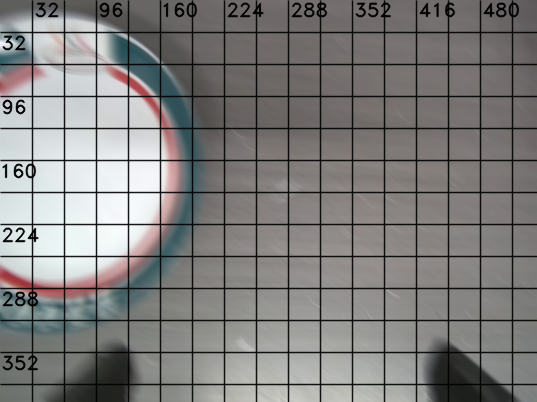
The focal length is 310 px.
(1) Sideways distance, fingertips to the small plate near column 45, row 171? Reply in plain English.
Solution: Just about 6.6 in to the left.
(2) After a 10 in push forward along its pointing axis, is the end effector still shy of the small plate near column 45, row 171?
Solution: no
